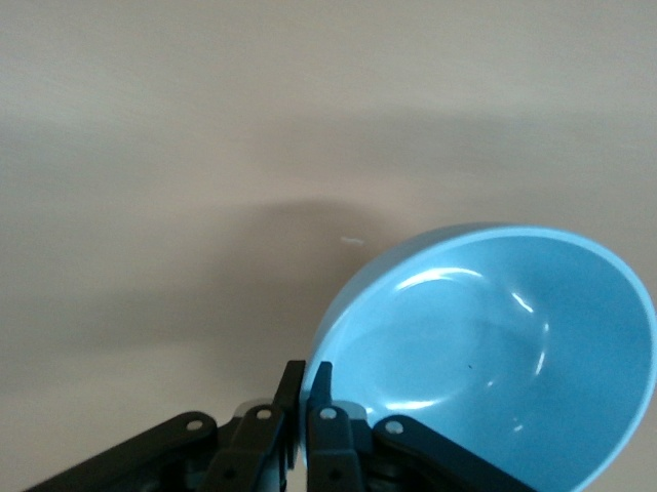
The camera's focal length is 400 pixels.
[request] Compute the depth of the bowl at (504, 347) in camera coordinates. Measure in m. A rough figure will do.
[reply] 0.18
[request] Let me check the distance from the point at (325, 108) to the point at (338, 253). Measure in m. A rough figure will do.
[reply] 0.08
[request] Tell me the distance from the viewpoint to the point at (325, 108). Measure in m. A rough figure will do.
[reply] 0.20
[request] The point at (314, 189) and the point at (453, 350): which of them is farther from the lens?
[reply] point at (314, 189)
